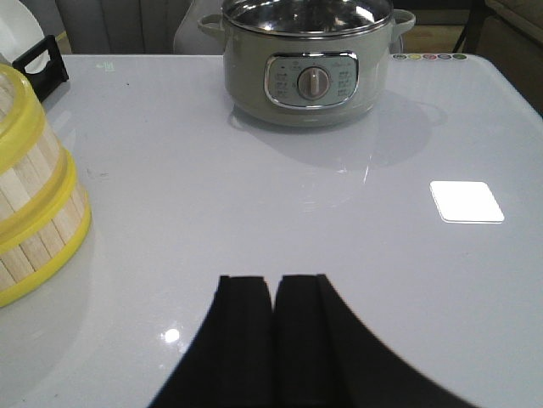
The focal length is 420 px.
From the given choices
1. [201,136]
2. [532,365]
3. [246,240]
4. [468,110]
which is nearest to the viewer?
[532,365]

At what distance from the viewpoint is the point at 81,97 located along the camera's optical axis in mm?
697

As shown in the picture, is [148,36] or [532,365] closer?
[532,365]

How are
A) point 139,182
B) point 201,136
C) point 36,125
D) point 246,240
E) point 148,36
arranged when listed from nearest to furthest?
point 36,125 → point 246,240 → point 139,182 → point 201,136 → point 148,36

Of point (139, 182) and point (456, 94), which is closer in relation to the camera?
point (139, 182)

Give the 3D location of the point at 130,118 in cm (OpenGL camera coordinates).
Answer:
(-21.1, 11.5, -64.1)

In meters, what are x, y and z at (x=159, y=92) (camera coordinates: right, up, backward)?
(-0.185, 0.172, -0.708)

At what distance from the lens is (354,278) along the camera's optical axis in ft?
1.293

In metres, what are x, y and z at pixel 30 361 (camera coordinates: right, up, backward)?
(-0.191, -0.134, -0.339)

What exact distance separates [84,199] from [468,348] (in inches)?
15.74

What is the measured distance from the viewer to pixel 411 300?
1.238ft

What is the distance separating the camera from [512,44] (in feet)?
4.500

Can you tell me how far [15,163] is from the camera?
0.346 meters

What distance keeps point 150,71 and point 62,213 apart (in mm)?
440

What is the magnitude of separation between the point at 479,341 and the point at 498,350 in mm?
15

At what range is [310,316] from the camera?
97mm

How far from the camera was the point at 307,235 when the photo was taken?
439 mm

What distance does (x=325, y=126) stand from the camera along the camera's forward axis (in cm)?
61.8

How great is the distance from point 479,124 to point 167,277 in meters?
0.493

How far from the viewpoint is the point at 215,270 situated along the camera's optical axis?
40.6 cm

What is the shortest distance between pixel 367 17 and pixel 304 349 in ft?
1.878

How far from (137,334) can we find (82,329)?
1.92 inches

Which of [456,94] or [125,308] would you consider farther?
[456,94]
